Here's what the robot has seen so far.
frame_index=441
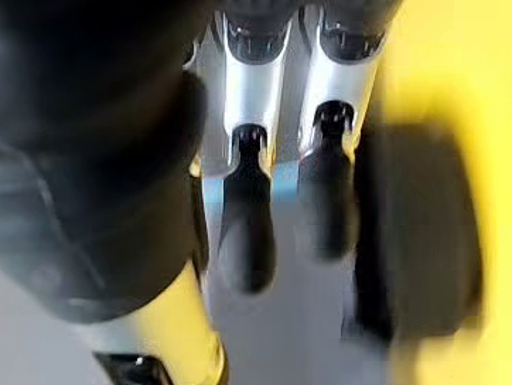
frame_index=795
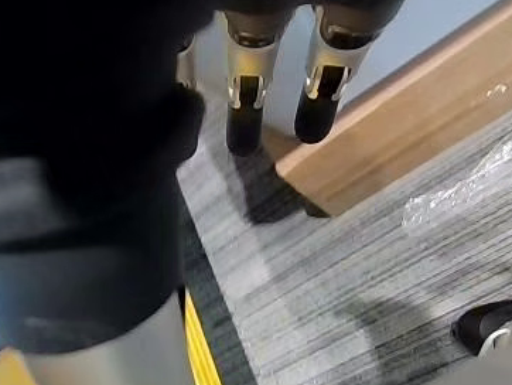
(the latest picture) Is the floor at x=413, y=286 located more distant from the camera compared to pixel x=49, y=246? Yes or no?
Yes

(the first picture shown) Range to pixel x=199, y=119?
Estimated at 0.080 metres.

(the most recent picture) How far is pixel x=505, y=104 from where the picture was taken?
It's about 0.566 metres away.

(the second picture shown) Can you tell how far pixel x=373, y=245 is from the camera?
0.629 metres.

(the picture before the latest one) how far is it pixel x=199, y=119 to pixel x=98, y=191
It's about 0.023 metres.

